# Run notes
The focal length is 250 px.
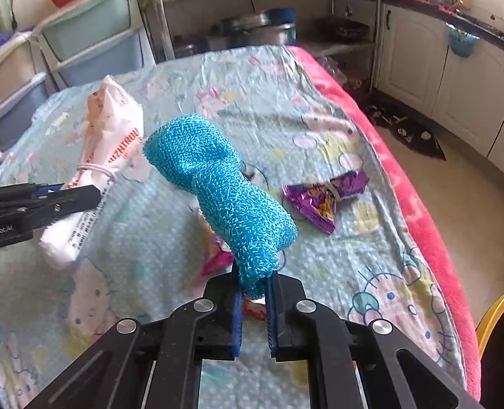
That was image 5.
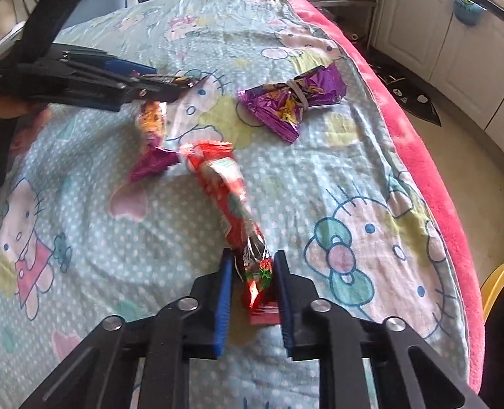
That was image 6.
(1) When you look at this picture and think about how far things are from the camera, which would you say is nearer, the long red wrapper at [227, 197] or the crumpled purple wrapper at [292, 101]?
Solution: The long red wrapper.
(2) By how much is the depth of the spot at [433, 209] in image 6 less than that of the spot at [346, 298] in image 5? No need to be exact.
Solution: 4 centimetres.
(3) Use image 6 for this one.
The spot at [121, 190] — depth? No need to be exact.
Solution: Around 15 centimetres.
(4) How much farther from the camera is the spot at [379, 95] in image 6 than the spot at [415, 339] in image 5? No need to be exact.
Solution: 6 centimetres.
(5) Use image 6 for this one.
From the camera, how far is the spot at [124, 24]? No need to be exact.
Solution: Around 34 centimetres.
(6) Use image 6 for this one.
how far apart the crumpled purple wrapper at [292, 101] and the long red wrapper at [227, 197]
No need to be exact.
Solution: Around 9 centimetres.
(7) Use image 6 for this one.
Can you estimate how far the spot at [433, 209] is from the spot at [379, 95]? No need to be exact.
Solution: Around 12 centimetres.
